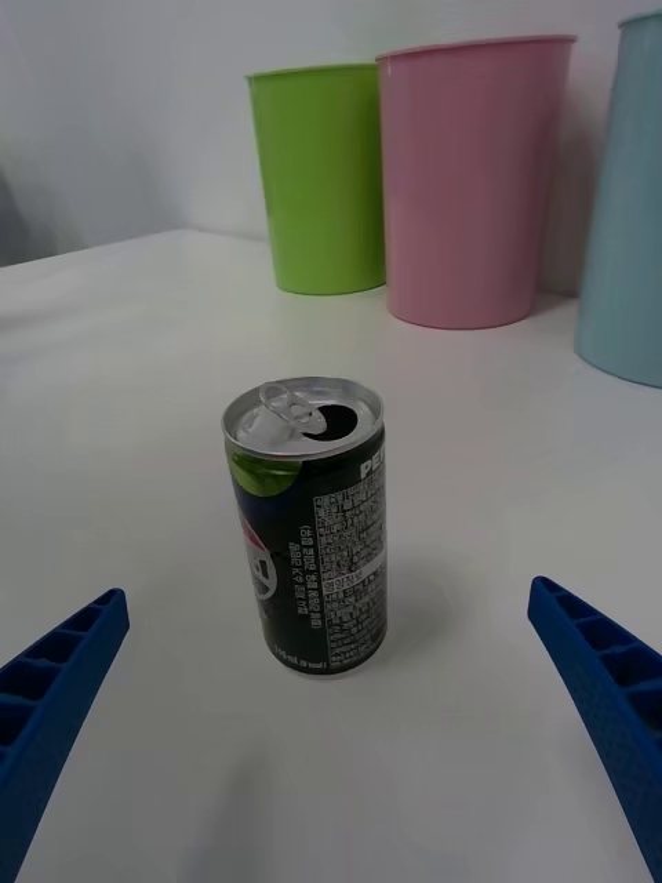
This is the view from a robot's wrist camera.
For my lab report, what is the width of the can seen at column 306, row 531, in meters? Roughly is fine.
The can seen at column 306, row 531 has a width of 0.05 m.

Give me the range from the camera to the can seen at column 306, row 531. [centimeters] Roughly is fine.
The can seen at column 306, row 531 lies at roughly 17 cm from the camera.

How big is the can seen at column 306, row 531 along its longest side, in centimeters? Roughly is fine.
The maximum extent of the can seen at column 306, row 531 is roughly 11 cm.

